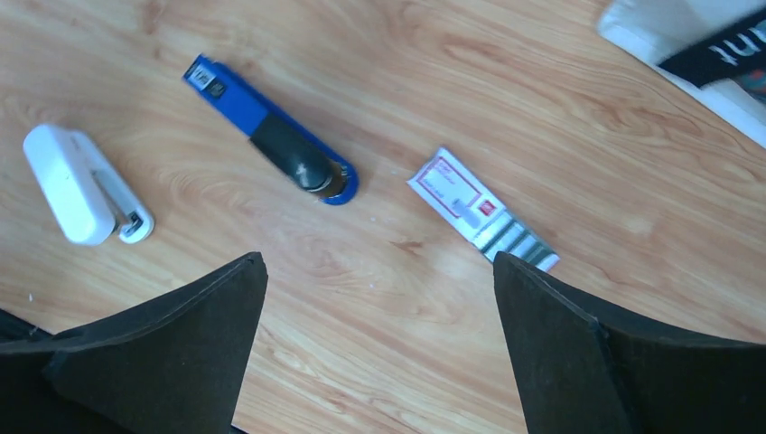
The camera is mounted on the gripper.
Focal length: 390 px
**Does the white stapler appear on the left or right relative to the tool tip?
a: left
b: right**
a

**How much more must the gripper move forward for its fingers to be level with the white stapler?
a: 4.9 centimeters
b: 9.4 centimeters**
b

